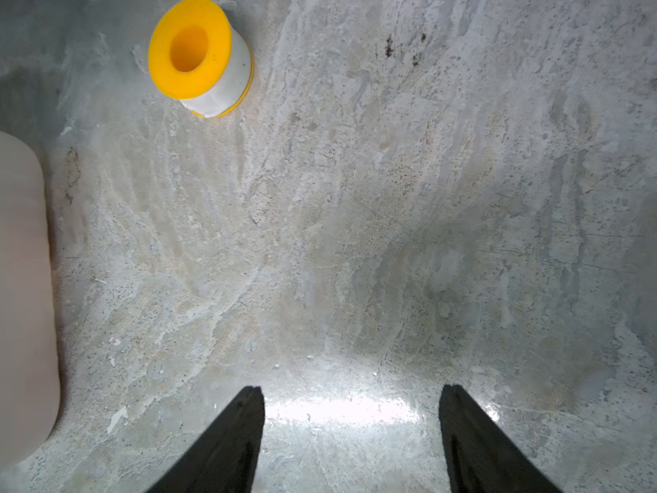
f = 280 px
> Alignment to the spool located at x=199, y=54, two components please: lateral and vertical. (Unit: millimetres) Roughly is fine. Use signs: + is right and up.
-94, 110
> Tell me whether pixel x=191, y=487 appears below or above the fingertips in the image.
below
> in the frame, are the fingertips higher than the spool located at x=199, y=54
no
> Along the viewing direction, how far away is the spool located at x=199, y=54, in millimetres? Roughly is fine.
174
